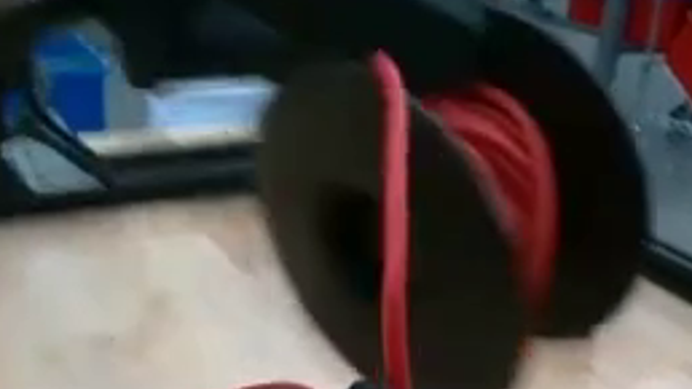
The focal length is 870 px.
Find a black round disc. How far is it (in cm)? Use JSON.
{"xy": [532, 68], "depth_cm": 14.3}
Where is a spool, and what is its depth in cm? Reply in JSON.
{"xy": [323, 127], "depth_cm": 14.6}
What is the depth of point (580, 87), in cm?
13.8
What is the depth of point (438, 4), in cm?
14.7
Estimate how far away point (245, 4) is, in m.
0.17
